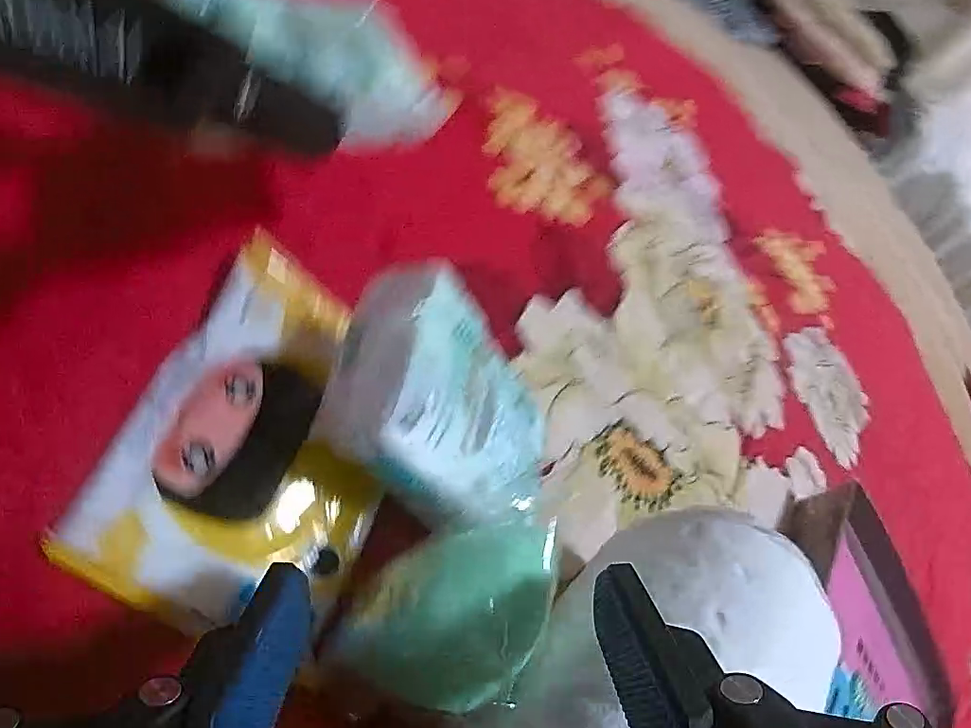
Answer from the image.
In a left-right mirrored copy of this photo, which side shows the cartoon-face tissue pack at [221, 455], right or left?
a) right
b) left
a
Which arrow key, right or left, moves a cursor on this image from the small green packet at [455, 628] toward the cartoon-face tissue pack at [221, 455]?
a) left
b) right
a
